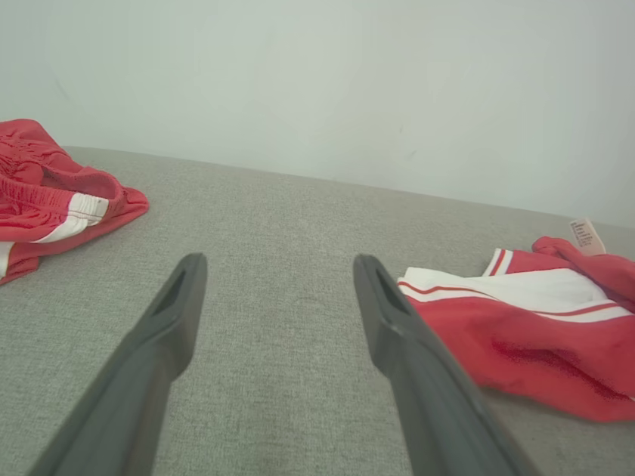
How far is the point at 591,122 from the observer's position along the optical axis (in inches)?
26.52

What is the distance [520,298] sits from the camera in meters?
0.269

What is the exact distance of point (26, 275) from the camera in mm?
218

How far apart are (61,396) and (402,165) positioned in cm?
62.1

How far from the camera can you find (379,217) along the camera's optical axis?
0.396m

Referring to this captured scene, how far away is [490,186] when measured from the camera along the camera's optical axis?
71.5cm

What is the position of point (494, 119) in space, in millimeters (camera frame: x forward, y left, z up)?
(655, -294, 200)

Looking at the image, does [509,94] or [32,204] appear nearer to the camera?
[32,204]

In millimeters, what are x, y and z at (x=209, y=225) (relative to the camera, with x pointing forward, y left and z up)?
(311, 95, 12)

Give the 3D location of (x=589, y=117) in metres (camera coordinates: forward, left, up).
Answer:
(0.669, -0.457, 0.204)

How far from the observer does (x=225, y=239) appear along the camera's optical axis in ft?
0.976

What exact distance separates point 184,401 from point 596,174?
0.819 meters

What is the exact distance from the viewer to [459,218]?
1.452 feet

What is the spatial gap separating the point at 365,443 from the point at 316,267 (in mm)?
138

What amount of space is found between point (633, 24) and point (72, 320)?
0.839 metres

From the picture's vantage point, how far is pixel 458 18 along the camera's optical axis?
0.574 metres

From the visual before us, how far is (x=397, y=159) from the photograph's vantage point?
67.1 cm

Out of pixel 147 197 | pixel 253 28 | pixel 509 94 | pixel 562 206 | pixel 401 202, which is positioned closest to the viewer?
pixel 147 197

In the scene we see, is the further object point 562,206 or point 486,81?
point 562,206

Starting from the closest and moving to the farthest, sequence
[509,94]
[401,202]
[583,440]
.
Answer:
[583,440] < [401,202] < [509,94]

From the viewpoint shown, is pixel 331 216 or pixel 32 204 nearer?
pixel 32 204

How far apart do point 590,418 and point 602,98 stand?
0.627 m

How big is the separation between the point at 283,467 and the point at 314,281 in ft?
0.441
